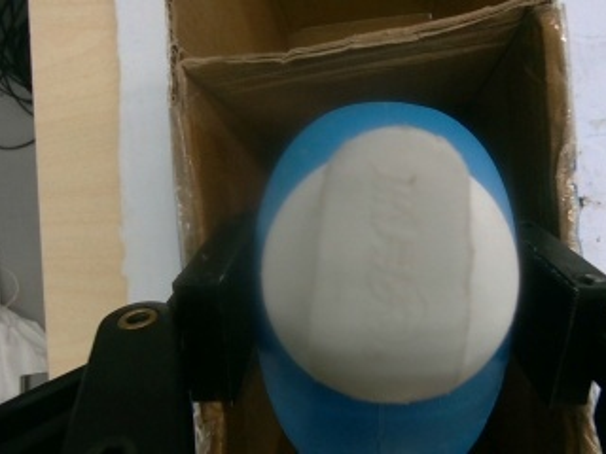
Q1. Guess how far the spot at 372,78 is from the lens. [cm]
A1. 12

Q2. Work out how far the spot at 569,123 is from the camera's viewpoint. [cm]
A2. 9

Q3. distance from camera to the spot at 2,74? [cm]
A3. 102

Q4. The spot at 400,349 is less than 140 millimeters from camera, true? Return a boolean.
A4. True

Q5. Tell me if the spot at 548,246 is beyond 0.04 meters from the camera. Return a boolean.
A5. True

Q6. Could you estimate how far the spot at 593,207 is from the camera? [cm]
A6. 23

